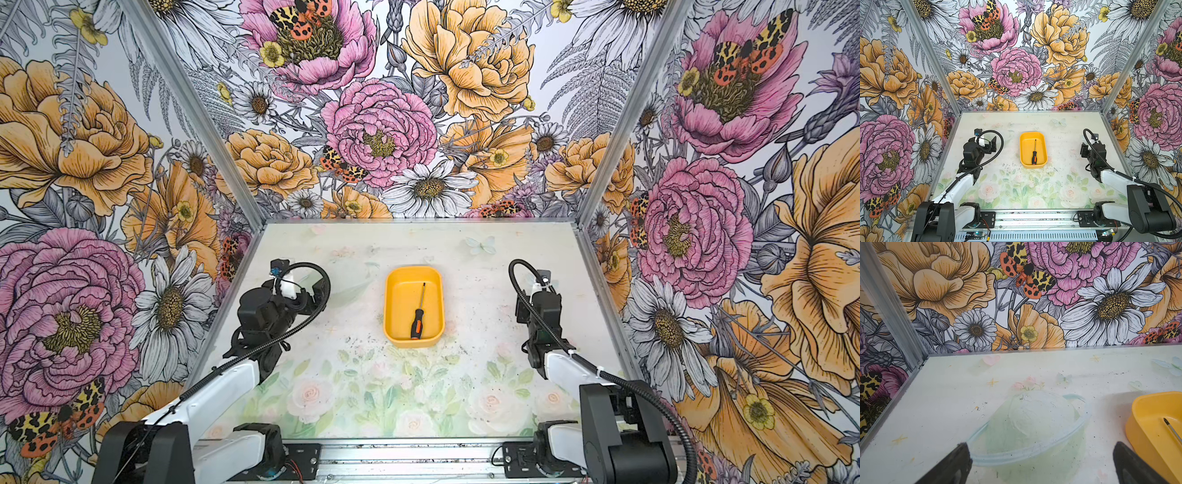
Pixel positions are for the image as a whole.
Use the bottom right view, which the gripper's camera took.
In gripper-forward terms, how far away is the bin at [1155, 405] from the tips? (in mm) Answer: around 175 millimetres
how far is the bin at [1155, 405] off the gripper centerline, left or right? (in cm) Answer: right by 23.7 centimetres
